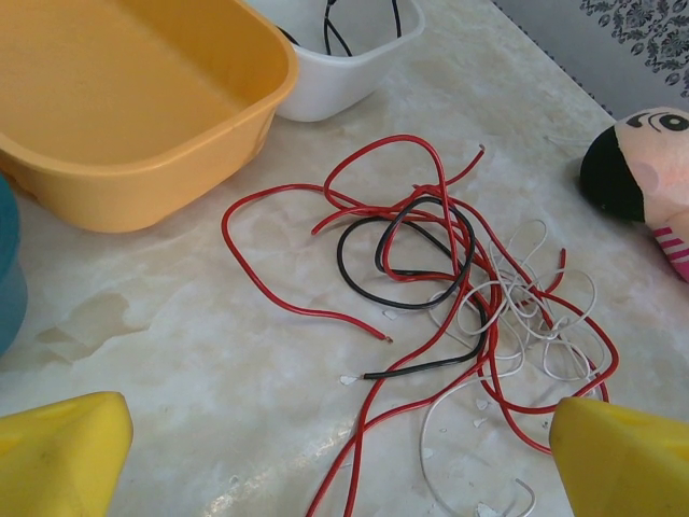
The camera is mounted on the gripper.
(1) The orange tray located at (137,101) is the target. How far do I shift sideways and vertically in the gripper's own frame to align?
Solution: left by 131 millimetres and up by 46 millimetres
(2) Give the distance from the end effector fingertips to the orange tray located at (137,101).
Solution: around 259 millimetres
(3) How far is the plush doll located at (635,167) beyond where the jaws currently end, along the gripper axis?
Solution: around 260 millimetres
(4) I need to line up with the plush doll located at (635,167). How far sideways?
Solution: right by 231 millimetres
